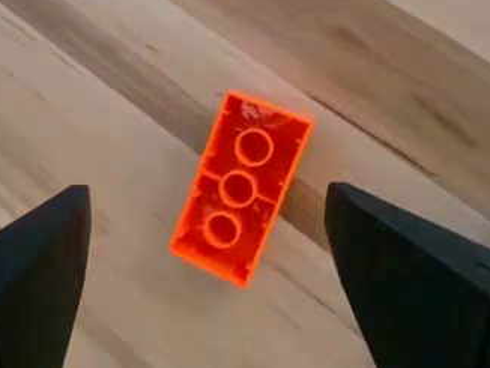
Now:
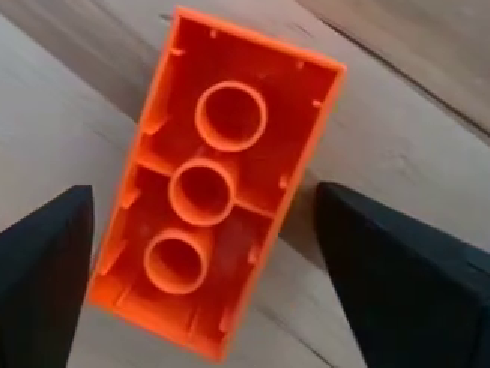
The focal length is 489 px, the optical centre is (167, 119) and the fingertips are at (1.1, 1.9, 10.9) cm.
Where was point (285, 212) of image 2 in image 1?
[282, 200]
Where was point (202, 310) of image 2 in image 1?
[236, 257]
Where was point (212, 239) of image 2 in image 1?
[242, 216]
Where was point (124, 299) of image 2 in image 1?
[191, 251]
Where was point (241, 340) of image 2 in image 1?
[256, 274]
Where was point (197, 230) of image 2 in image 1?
[234, 210]
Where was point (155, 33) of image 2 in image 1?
[211, 103]
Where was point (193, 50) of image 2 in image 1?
[234, 112]
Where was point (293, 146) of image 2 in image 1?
[286, 163]
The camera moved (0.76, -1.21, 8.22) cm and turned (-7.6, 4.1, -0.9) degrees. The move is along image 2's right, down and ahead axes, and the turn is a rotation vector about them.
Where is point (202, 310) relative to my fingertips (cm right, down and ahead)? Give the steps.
Match in image 1: (236, 257)
Lens distortion: small
Without the rotation = (236, 257) rotated by (7.6, -4.1, 0.9) degrees = (198, 189)
Disparity in y = 189 − 310 = -121 px
Pixels from centre = 189 − 119 = 70 px
Depth = (focal length × move down − pixels from centre × move ahead) / disparity = (489 × (-1.21) − 70 × 8.22) / (-121) = (-591.69 − 575.4) / (-121) = -1167.09 / (-121) = 9.6 cm
Right of the camera = (x − centre x) × depth / focal length = (202 − 167) × 9.6 / 489 = 0.7 cm
Down from the camera = (y − centre y) × depth / focal length = (310 − 119) × 9.6 / 489 = 3.7 cm
Offset = (right, down, depth) − fingertips = (0.7, 3.7, 9.6) − (1.1, 1.9, 10.9) = (-0.4, 1.8, -1.3) cm
Would the fingertips close on that exact spot? maybe
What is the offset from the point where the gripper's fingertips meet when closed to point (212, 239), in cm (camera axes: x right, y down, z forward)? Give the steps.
Match in image 1: (242, 216)
Lens distortion: small
Without the rotation = (242, 216) rotated by (7.6, -4.1, 0.9) degrees = (205, 150)
Disparity in y = 150 − 239 = -89 px
Pixels from centre = 150 − 119 = 31 px
Depth = (focal length × move down − pixels from centre × move ahead) / disparity = (489 × (-1.21) − 31 × 8.22) / (-89) = (-591.69 − 254.82) / (-89) = -846.51 / (-89) = 9.5 cm
Right of the camera = (x − centre x) × depth / focal length = (212 − 167) × 9.5 / 489 = 0.9 cm
Down from the camera = (y − centre y) × depth / focal length = (239 − 119) × 9.5 / 489 = 2.3 cm
Offset = (right, down, depth) − fingertips = (0.9, 2.3, 9.5) − (1.1, 1.9, 10.9) = (-0.2, 0.4, -1.4) cm
Would the fingertips close on that exact spot? yes
